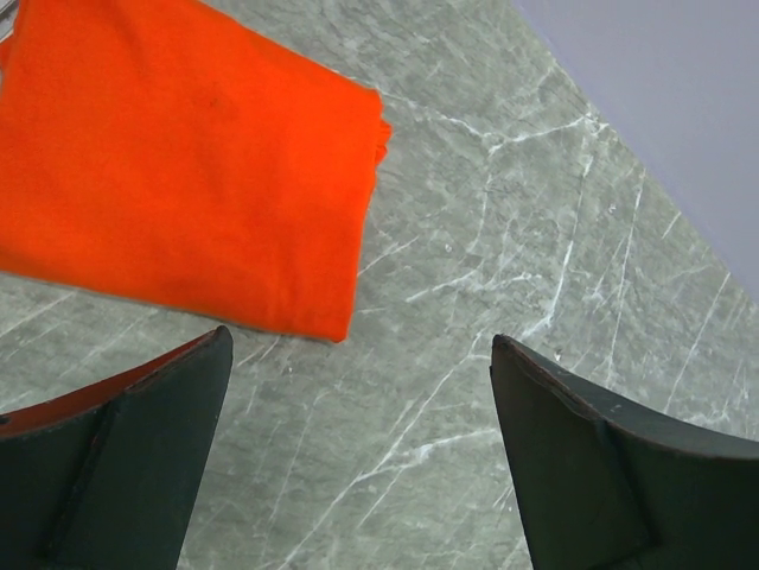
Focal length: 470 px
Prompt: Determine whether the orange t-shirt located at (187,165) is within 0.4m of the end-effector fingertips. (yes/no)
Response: yes

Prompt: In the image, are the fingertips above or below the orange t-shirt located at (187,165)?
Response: below

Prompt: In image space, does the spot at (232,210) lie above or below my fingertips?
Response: above

